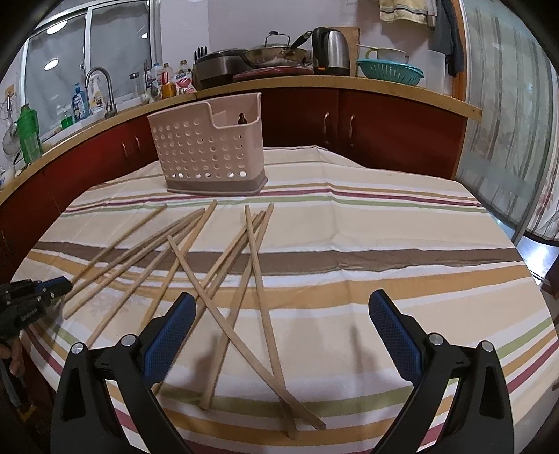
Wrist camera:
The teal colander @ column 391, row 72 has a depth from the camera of 0.56 metres.
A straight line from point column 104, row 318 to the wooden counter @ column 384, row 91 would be 0.71 metres long.
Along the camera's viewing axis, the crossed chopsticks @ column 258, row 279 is 0.19 metres out.
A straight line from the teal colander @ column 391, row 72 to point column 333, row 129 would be 0.40 metres long.
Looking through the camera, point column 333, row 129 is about 0.60 metres away.
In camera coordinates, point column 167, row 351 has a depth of 0.07 metres.
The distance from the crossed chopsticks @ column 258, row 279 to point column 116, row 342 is 0.15 metres.
